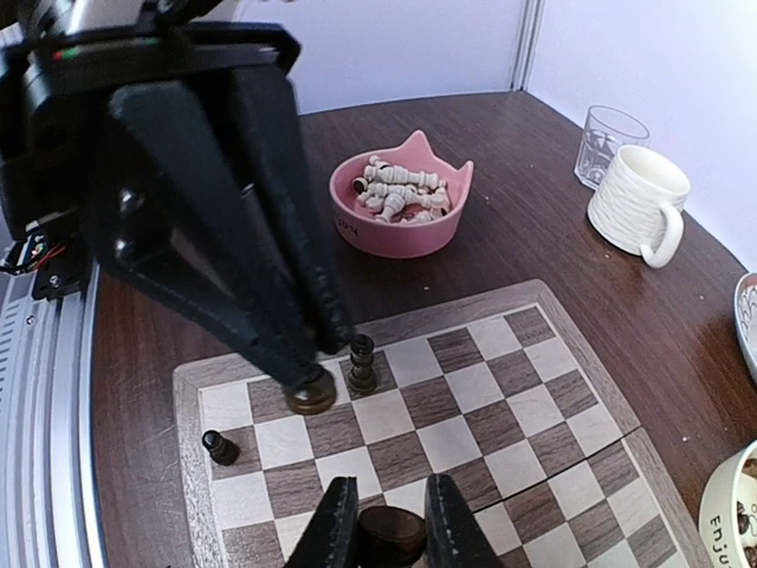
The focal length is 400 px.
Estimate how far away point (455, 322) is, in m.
0.279
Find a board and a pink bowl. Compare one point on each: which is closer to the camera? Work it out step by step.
Board: pixel (495, 397), depth ≈ 24.0 cm
Pink bowl: pixel (390, 241), depth ≈ 33.7 cm
Depths: 24.0 < 33.7
Answer: board
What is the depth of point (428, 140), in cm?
50.6
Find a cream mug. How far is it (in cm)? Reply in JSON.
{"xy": [636, 201], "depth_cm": 33.6}
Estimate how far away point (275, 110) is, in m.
0.097
